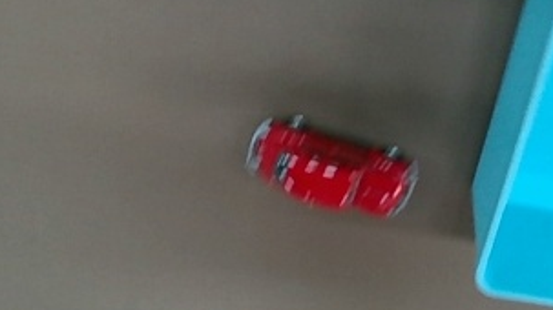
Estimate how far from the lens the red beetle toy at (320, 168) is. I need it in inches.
I'd estimate 18.0 in.
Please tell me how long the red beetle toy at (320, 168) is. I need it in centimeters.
Roughly 11.6 cm at its longest.
